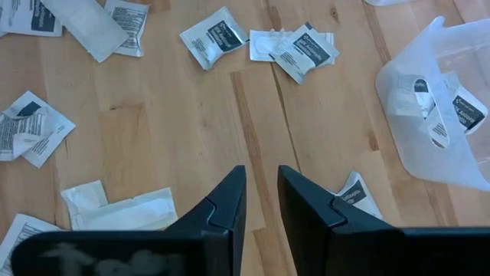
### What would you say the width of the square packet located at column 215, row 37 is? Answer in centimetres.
Roughly 5.6 centimetres.

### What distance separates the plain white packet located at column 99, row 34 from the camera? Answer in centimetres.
Roughly 24.7 centimetres.

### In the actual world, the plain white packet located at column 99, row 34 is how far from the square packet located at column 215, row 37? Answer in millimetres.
Roughly 115 millimetres.

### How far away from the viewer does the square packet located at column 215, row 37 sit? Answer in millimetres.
Roughly 255 millimetres.

